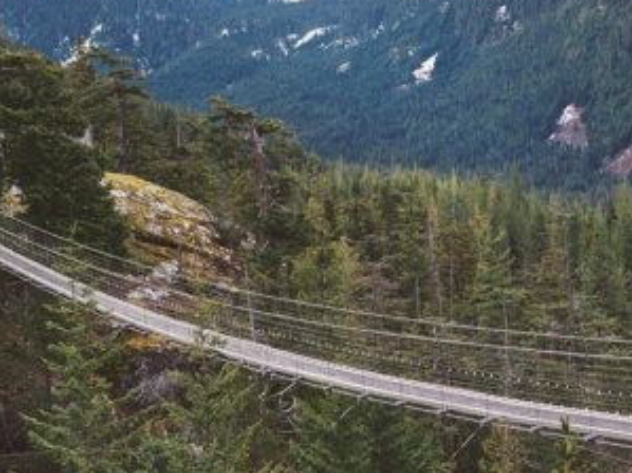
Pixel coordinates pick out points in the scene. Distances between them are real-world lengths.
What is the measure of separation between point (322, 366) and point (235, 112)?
1104 cm

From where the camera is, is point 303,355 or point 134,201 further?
point 134,201

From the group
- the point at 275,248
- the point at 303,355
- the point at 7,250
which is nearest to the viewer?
the point at 303,355

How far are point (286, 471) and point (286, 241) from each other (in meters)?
11.9

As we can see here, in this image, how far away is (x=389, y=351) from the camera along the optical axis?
87.7 feet

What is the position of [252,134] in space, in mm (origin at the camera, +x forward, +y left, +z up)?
(30477, 1800, 3003)

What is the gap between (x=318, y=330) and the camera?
86.8 ft

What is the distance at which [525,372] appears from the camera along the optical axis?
1316 inches

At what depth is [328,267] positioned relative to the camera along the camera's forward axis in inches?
1290

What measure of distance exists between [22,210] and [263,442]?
11.1m

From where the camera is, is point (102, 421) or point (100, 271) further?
point (100, 271)

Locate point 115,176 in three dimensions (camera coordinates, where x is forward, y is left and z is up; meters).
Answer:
(37.94, 7.09, 2.14)

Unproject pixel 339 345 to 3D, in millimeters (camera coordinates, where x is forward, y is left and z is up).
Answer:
(26332, -624, -2820)

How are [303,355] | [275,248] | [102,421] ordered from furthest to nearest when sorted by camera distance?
[275,248] → [303,355] → [102,421]

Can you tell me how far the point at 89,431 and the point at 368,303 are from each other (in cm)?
2182

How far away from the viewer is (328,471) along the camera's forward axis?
19961 mm

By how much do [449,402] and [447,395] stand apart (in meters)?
0.58

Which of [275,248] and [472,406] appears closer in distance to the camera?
[472,406]

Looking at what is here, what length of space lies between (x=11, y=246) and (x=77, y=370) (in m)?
13.1

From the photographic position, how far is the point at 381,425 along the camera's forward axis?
21043 mm

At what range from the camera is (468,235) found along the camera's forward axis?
61162mm

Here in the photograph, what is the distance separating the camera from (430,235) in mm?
50443

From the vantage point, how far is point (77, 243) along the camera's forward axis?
26.0 m
